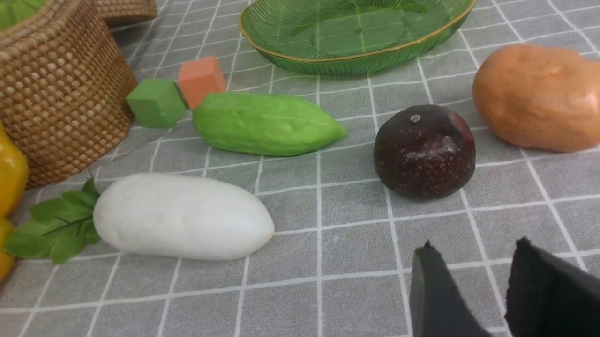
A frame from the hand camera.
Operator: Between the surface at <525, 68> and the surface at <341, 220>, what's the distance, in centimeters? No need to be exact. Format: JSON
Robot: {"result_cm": 15}
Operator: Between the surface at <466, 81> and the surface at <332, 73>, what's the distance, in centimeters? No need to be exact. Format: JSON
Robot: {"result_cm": 12}
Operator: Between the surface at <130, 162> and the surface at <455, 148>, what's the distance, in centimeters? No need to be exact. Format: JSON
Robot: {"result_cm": 28}
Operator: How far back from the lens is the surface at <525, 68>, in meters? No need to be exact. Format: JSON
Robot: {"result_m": 0.27}
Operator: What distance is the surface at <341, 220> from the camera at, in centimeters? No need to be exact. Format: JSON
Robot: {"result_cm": 28}
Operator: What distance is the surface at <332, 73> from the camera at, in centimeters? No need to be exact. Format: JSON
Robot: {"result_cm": 40}
